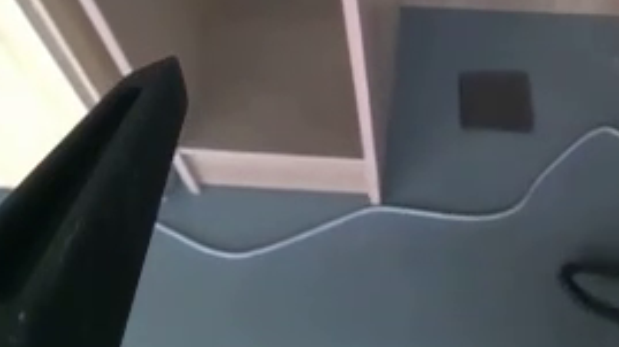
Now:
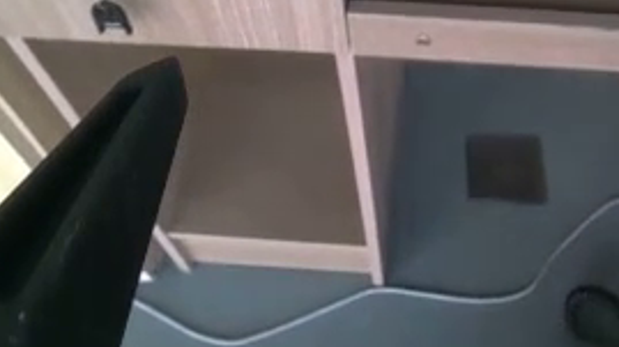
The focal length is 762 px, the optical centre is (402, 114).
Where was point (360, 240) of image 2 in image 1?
[357, 153]
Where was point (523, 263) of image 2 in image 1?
[512, 183]
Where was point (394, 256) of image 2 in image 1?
[391, 179]
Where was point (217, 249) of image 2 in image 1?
[225, 167]
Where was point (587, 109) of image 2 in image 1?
[574, 46]
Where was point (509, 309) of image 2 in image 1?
[498, 224]
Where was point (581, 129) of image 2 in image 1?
[567, 65]
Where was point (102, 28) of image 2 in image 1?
out of view
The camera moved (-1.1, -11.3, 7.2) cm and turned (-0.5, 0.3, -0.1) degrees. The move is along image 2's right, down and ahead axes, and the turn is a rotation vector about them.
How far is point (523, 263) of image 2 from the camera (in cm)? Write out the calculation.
Match in image 1: (512, 183)
Lens distortion: small
Corrected for the turn = (512, 183) rotated by (0.5, -0.3, 0.1) degrees = (508, 176)
Disparity in y = 176 - 263 = -87 px
Pixels from centre = 176 - 114 = 62 px
Depth = (focal length · move down - pixels from centre · move ahead) / disparity = (762 · (-11.3) - 62 · 7.2) / (-87) = (-8610.6 - 446.4) / (-87) = -9057 / (-87) = 104.1 cm
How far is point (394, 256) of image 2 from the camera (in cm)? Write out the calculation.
Match in image 1: (391, 179)
Lens distortion: small
Corrected for the turn = (391, 179) rotated by (0.5, -0.3, 0.1) degrees = (387, 172)
Disparity in y = 172 - 256 = -84 px
Pixels from centre = 172 - 114 = 58 px
Depth = (focal length · move down - pixels from centre · move ahead) / disparity = (762 · (-11.3) - 58 · 7.2) / (-84) = (-8610.6 - 417.6) / (-84) = -9028.2 / (-84) = 107.5 cm
